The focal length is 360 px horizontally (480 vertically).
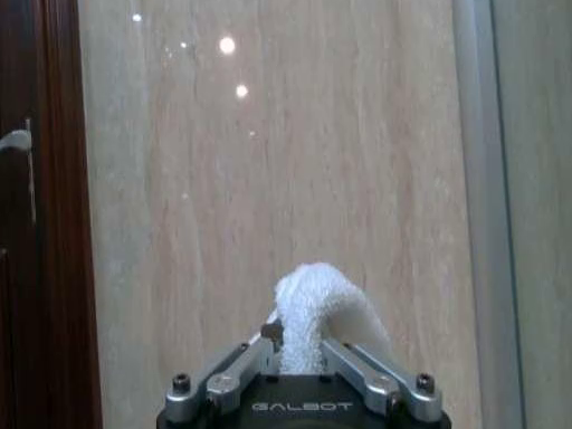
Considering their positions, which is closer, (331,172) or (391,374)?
(391,374)

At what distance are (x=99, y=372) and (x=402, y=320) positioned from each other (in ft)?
1.28

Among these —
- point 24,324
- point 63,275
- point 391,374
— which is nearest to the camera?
point 391,374

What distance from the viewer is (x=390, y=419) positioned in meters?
0.12

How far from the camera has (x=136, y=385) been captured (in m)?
0.46

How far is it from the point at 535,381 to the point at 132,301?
498 mm

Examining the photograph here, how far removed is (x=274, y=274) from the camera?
1.528ft

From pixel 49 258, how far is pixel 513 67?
0.59 metres

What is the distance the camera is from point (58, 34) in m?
0.45

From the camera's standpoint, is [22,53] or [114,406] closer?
[114,406]

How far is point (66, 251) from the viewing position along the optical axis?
44.5cm

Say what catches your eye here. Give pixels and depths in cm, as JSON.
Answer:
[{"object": "towel", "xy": [312, 308], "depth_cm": 17.1}]

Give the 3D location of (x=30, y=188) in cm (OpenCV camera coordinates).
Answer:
(-39.5, -3.1, 54.8)

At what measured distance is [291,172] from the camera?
46.9 cm

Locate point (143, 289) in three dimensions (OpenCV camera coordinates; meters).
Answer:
(-0.182, 0.072, 0.460)

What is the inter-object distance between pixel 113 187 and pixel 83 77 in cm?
11.5

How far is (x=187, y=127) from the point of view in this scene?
0.47 meters

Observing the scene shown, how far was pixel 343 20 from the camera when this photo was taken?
47.7 centimetres
